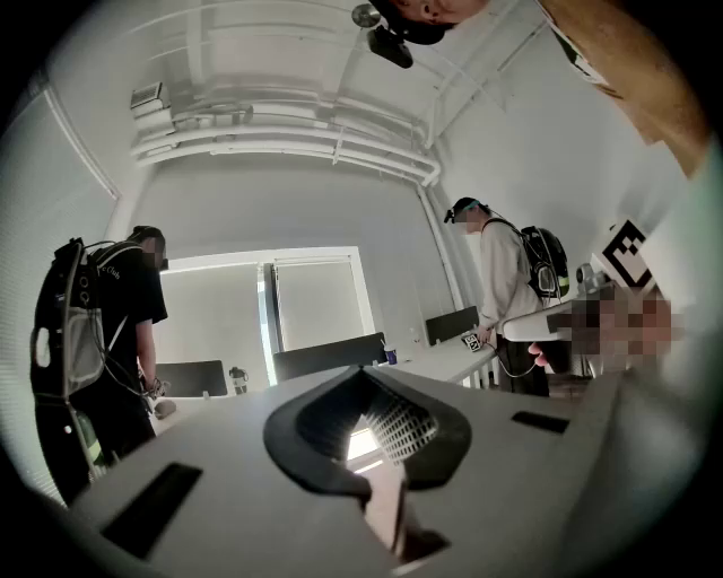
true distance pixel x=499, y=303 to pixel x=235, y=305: 1.78 m
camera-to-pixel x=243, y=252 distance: 1.11 m
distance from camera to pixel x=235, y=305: 1.12 m
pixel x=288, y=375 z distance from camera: 0.96 m
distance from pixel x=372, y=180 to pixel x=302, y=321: 1.78 m
